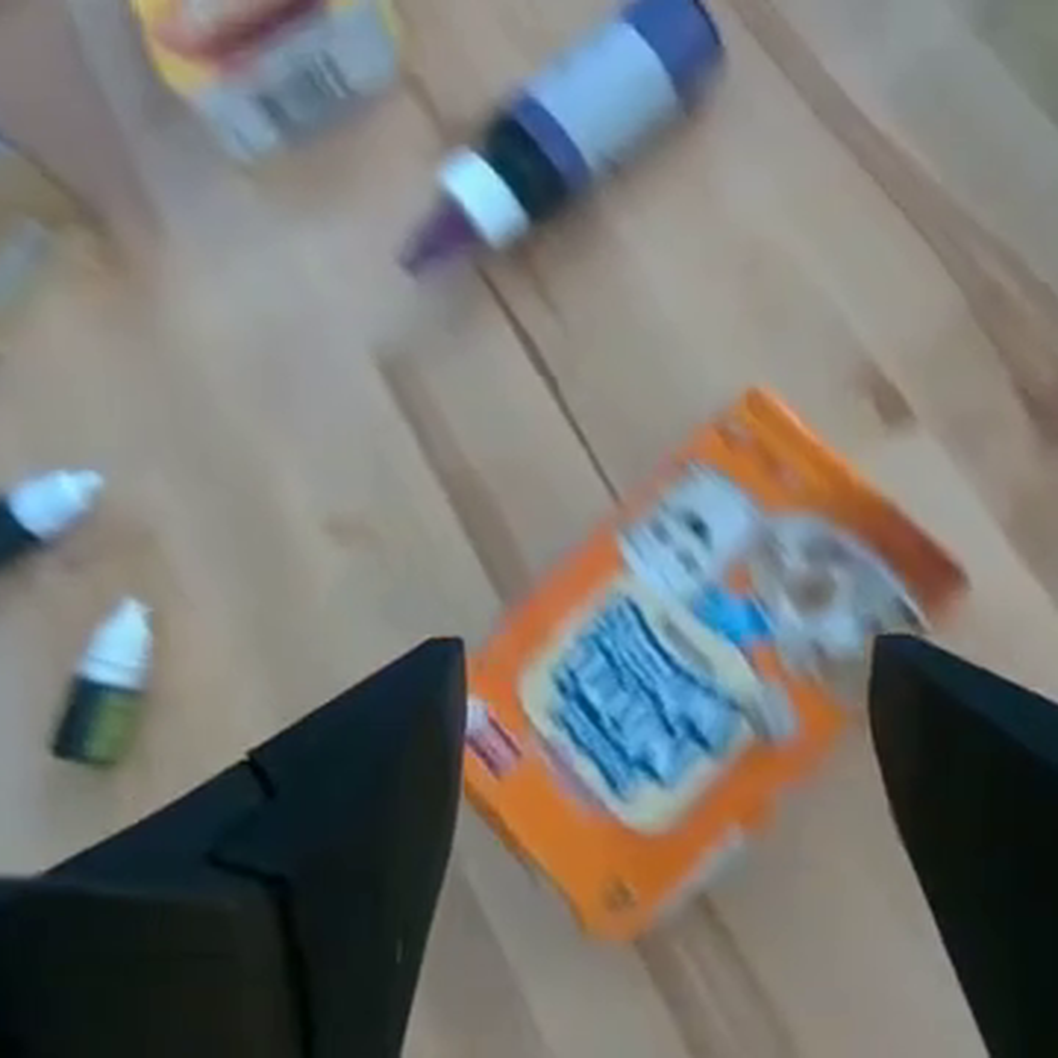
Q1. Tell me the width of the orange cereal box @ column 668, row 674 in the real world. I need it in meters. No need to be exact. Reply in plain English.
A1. For the orange cereal box @ column 668, row 674, the width is 0.08 m.

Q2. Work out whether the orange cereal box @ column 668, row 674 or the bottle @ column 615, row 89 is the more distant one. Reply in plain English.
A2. Out of the orange cereal box @ column 668, row 674 and the bottle @ column 615, row 89, the one further from the camera is the bottle.

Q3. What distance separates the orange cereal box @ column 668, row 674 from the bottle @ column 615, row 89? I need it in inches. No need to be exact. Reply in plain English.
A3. From the orange cereal box @ column 668, row 674 to the bottle @ column 615, row 89 it is 7 in.

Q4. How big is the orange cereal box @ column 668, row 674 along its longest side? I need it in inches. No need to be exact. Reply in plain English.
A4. Tip to tip, the orange cereal box @ column 668, row 674 measures about 5 in.

